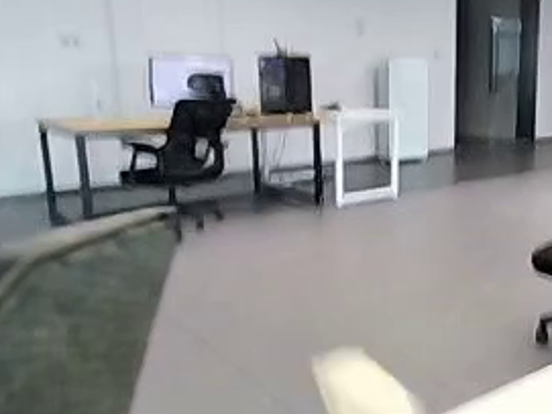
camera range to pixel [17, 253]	7.1 centimeters
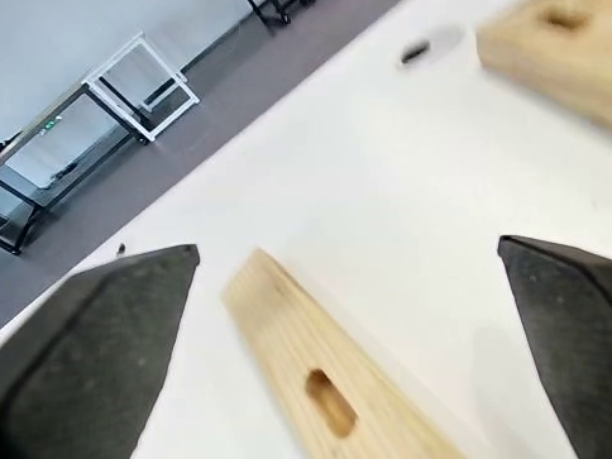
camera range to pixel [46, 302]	6.3 centimeters
